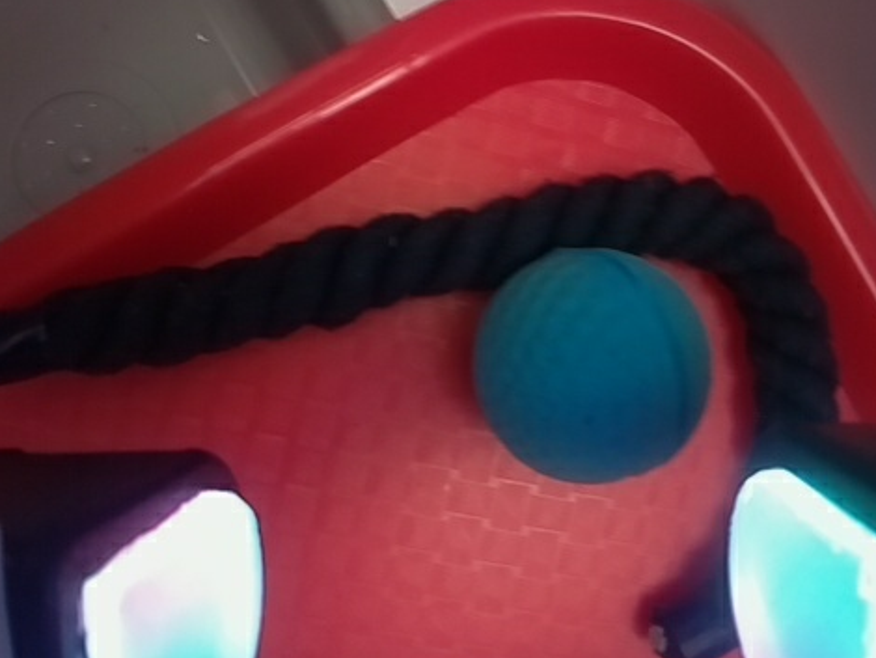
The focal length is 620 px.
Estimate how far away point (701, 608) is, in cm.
12.4
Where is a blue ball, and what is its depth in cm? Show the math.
Position in the image: (591, 364)
Edges: (476, 367), (711, 367)
Apparent span = 711 − 476 = 235 px
Actual span ≈ 4.0 cm
Depth = focal length × actual span / apparent span = 620 × 4.0 / 235 = 10.6 cm
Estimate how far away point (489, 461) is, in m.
0.13
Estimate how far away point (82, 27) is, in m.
0.17
